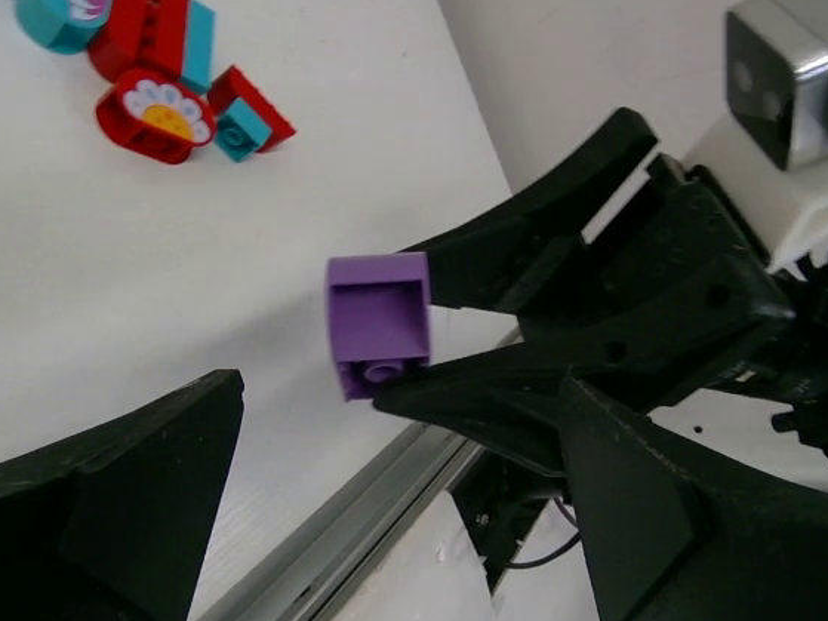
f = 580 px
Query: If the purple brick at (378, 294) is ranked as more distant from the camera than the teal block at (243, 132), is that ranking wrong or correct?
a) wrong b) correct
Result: a) wrong
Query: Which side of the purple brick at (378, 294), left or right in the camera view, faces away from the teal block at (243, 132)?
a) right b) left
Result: a) right
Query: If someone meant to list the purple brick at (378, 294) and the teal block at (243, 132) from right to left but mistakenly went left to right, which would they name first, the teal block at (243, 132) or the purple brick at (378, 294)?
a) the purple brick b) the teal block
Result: b) the teal block
